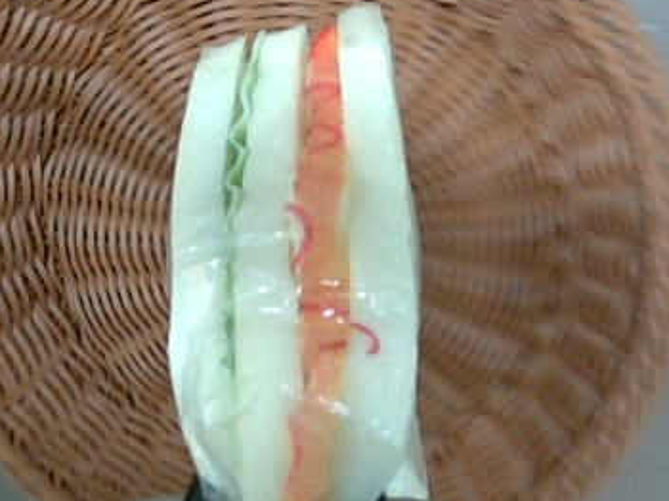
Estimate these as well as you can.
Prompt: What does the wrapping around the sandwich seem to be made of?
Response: It seems to be made of thin, clear plastic.

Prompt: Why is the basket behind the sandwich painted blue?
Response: The basket isn't blue; it's brown.

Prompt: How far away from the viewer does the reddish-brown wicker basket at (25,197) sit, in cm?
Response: Estimated at 31.1 centimeters.

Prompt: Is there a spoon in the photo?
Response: No, there's no spoon in view.

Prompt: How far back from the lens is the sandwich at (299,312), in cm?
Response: That's 13.3 centimeters.

